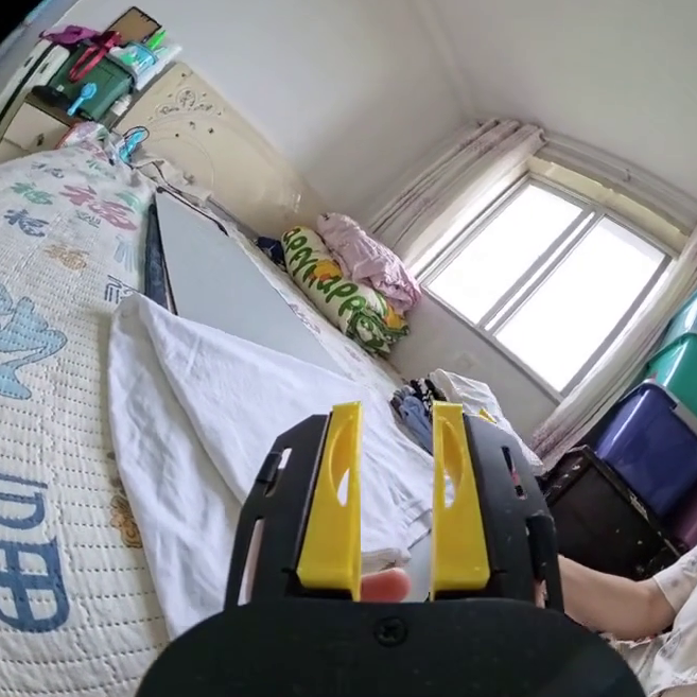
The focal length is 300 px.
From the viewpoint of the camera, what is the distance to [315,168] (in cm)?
311.9

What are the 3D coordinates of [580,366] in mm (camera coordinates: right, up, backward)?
(2055, -86, -2138)

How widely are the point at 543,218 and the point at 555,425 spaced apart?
8.258ft

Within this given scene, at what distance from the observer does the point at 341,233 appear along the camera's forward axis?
2.732 metres

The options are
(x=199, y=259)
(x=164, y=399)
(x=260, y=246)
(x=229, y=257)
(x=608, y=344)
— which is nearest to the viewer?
(x=164, y=399)

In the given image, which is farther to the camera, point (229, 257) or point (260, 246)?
point (260, 246)

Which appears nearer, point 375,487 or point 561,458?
point 375,487

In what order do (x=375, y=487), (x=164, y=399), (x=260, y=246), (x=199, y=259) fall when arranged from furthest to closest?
(x=260, y=246)
(x=199, y=259)
(x=375, y=487)
(x=164, y=399)

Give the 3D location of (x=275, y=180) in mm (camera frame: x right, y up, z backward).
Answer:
(-821, 1793, -2960)

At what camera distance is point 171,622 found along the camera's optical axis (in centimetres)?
14.1

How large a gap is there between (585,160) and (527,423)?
10.667 ft

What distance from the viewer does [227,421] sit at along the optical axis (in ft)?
1.289

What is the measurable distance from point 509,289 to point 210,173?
10.405 ft

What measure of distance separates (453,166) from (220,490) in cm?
395.3

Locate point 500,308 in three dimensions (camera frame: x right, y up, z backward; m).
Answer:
(1.502, 0.451, -2.756)

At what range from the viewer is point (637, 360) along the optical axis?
146.7cm

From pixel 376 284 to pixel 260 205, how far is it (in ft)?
5.383

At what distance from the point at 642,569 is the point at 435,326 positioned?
247.9cm

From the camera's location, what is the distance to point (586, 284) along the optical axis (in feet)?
7.669

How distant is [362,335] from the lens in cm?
250.1

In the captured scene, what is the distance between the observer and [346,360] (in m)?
1.500

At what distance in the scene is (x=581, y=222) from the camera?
2.536m

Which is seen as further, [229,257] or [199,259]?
[229,257]
